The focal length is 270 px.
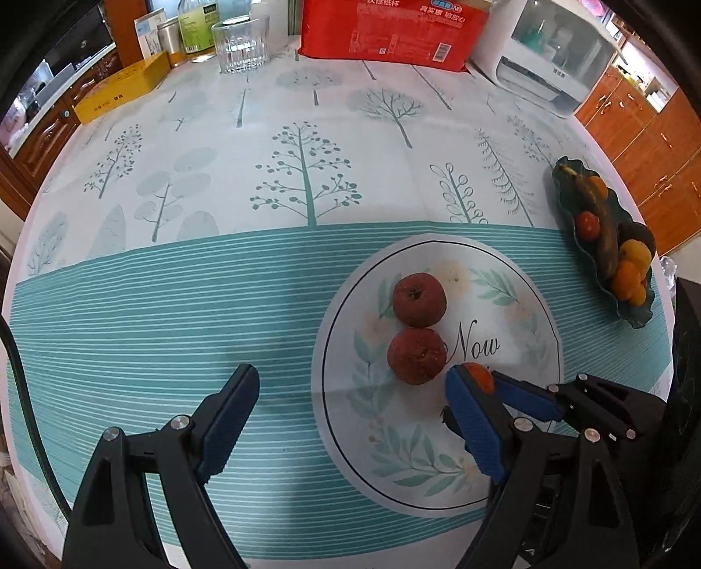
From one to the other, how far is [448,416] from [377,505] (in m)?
0.073

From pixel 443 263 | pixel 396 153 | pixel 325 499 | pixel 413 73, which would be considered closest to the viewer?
pixel 325 499

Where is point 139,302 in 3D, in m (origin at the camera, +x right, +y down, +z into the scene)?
(-0.150, 0.004, 0.151)

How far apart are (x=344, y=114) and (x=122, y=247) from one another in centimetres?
24.4

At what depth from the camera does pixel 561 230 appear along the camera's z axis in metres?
0.219

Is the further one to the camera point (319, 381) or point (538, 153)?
point (538, 153)

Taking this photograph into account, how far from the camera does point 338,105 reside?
9.30 inches

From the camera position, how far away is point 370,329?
164mm

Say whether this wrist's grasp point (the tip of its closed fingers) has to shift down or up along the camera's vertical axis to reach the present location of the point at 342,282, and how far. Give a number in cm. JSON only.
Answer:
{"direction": "up", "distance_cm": 4.3}

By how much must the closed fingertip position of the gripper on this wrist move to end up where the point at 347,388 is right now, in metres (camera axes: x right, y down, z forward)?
(-0.001, 0.019, 0.021)

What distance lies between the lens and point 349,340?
160 millimetres

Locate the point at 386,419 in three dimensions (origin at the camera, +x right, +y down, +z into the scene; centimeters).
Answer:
(2.2, 7.3, 14.7)

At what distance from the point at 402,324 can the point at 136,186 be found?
10.52 inches

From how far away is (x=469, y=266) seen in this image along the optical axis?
0.613ft

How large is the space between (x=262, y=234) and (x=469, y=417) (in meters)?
0.164

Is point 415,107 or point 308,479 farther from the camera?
point 415,107

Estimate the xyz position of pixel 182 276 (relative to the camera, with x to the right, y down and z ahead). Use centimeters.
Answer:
(-11.5, -1.4, 16.1)

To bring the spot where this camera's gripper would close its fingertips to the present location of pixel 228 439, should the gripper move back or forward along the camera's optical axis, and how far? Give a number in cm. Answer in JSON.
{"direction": "back", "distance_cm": 5.3}

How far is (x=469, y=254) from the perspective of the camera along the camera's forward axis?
19.0cm

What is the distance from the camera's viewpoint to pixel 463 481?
0.448ft

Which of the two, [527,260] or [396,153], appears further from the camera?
[396,153]

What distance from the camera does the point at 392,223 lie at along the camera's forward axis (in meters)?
0.191

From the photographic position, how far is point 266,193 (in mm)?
188

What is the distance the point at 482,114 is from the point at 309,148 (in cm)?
25.6

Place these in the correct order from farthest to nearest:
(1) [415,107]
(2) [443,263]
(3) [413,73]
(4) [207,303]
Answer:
(3) [413,73], (1) [415,107], (2) [443,263], (4) [207,303]

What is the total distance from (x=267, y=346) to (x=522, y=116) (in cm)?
49.0

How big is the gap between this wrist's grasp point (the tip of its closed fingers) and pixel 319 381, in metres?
0.030
